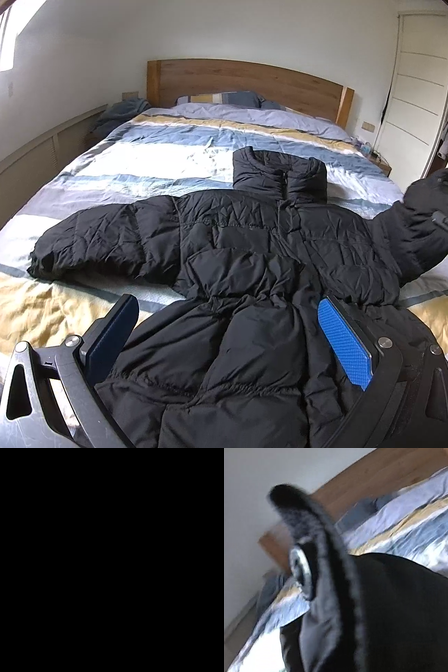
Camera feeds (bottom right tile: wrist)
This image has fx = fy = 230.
how far away is the spot at pixel 276,635 from the spot at pixel 255,451
Options: 1.64m | 0.87m
1.64m
How far from the camera would you say the spot at pixel 275,585 is?
Options: 3.76m | 0.98m | 1.92m
1.92m
Estimate the true distance between the spot at pixel 275,585 and the spot at pixel 391,496.
Options: 2.33m | 1.19m | 4.54m
1.19m
What's the z-distance of the spot at pixel 255,451 from the camera?
Options: 3.03m | 1.82m
1.82m
How far do you reckon the spot at pixel 258,607 is from the spot at pixel 333,458?
Options: 1.07m | 2.11m | 1.50m
1.50m
